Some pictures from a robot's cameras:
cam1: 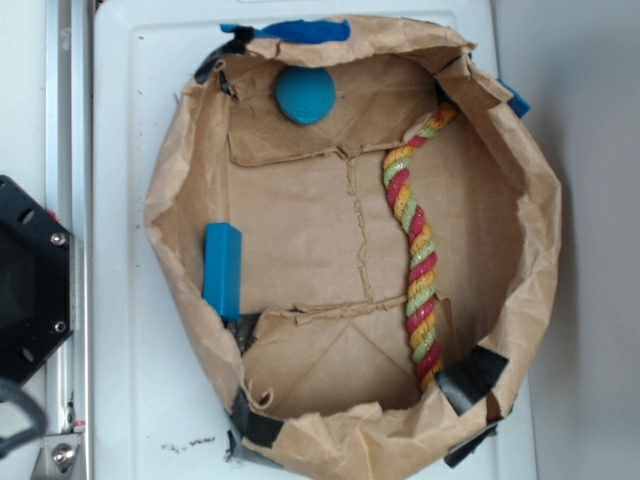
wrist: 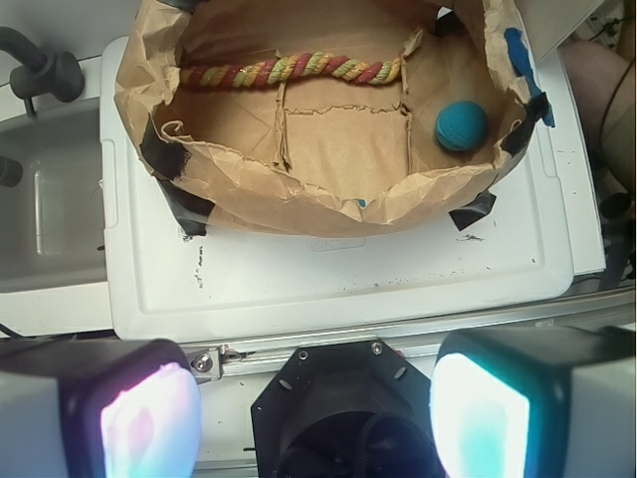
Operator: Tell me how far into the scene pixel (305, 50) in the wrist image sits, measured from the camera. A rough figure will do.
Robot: 294 millimetres
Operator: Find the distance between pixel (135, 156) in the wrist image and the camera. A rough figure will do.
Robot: 294 millimetres
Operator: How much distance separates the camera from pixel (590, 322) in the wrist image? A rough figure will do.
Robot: 266 millimetres
